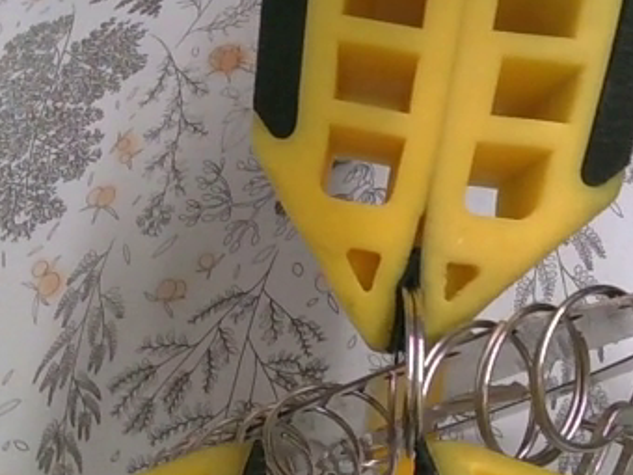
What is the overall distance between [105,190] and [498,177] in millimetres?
266

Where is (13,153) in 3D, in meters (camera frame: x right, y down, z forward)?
(-0.158, -0.044, 0.377)

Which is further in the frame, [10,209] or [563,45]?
[10,209]

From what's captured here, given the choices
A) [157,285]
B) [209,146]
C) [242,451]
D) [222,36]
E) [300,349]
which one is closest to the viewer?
[242,451]

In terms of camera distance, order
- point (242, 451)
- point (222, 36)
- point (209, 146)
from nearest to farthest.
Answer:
point (242, 451), point (209, 146), point (222, 36)

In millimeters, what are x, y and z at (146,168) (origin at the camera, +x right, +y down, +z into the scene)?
(-81, -33, 344)

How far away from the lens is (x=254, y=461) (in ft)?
0.293

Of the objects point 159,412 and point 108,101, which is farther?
point 108,101

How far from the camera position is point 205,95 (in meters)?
0.358

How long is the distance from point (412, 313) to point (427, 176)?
20 mm

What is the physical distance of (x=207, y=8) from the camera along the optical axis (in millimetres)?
391

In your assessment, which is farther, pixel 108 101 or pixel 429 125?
pixel 108 101

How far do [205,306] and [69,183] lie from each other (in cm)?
11.0

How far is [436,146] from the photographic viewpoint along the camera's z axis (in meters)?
0.098

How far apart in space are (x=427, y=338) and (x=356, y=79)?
0.039 m

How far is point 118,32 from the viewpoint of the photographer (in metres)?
0.404

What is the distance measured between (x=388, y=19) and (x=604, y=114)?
3.4 cm

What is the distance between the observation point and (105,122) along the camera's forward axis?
1.213 ft

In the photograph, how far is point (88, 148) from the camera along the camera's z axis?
1.192 feet

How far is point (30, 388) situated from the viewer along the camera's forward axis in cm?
30.1

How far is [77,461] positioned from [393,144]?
0.227 metres

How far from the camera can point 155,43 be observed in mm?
389

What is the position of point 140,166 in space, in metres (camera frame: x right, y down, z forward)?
(-0.084, -0.034, 0.346)
